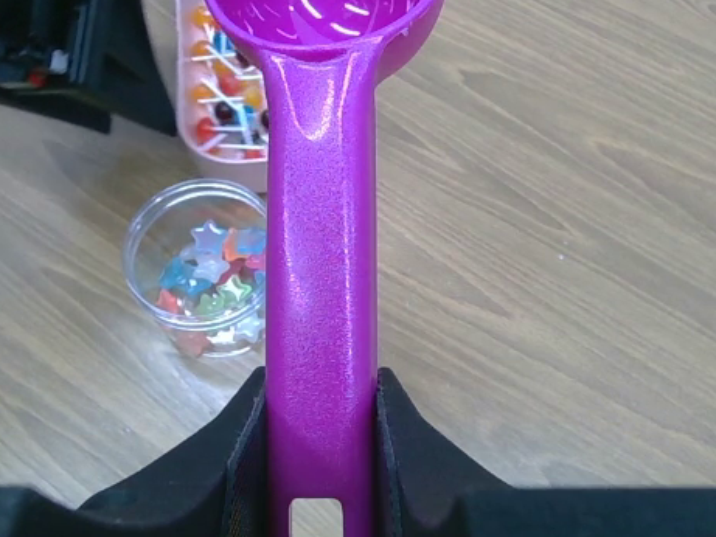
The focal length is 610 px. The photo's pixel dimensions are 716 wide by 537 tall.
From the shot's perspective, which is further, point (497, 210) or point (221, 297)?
point (497, 210)

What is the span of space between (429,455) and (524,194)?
336 millimetres

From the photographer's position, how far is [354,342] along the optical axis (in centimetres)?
11.7

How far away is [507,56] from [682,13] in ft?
0.489

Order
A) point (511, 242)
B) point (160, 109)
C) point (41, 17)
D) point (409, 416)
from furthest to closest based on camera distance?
point (511, 242), point (160, 109), point (41, 17), point (409, 416)

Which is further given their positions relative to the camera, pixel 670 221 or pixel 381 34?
pixel 670 221

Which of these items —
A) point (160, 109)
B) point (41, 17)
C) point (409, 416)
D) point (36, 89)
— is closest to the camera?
point (409, 416)

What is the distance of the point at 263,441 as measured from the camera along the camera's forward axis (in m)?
0.110

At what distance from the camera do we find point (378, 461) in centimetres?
11.3

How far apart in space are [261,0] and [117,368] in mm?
254

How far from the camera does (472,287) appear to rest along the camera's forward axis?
0.374 m

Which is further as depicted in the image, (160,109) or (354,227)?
(160,109)

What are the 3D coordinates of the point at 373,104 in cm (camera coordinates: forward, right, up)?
(12.7, 0.3, 3.3)

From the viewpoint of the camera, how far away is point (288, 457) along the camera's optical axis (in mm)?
113

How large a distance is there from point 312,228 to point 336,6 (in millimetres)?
74

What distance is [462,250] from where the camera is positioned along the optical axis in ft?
1.261

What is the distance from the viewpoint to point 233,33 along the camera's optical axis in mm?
130

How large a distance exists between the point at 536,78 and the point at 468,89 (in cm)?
5.1

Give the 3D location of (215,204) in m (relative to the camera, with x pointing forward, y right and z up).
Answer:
(0.346, -0.081, 0.036)

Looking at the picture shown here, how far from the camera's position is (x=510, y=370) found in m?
0.352

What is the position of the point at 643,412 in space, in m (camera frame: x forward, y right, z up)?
(0.343, 0.163, -0.082)

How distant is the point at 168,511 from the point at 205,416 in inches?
11.07

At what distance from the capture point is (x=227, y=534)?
3.05 inches
